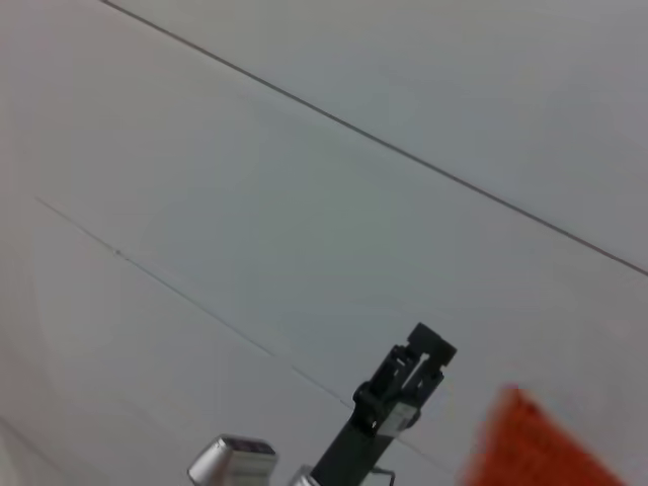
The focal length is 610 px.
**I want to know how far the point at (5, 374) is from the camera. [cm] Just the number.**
115.9

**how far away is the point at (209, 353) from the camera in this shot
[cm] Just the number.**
85.4

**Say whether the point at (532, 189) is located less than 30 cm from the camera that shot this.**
no

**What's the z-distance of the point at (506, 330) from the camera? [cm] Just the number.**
60.6

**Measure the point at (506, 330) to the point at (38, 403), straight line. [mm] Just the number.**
923

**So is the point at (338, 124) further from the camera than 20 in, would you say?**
yes

